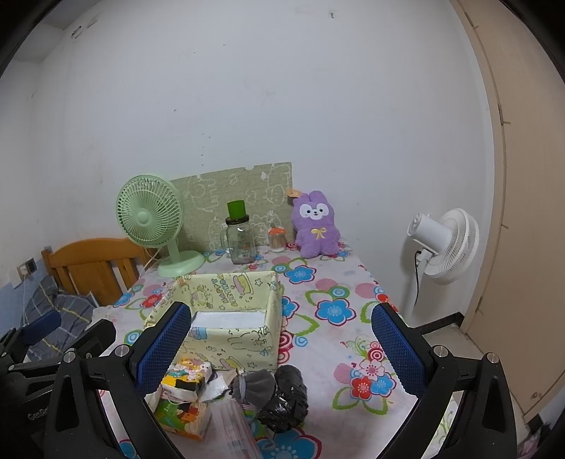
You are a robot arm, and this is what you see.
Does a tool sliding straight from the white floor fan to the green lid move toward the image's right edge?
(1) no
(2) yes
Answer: 1
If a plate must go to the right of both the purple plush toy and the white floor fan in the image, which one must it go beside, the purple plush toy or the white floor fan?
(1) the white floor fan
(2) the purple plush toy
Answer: 1
